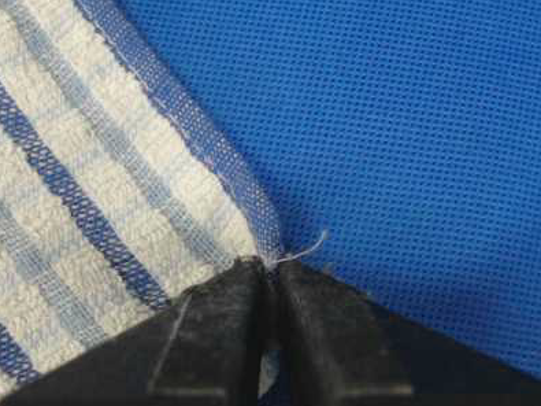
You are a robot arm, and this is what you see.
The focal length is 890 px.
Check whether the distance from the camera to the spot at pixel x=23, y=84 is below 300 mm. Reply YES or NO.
YES
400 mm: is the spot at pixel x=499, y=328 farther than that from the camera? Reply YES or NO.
NO
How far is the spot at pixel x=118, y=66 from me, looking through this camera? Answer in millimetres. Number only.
178
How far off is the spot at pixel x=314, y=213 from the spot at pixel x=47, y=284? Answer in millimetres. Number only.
53
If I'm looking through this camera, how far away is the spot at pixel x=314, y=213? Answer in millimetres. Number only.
172
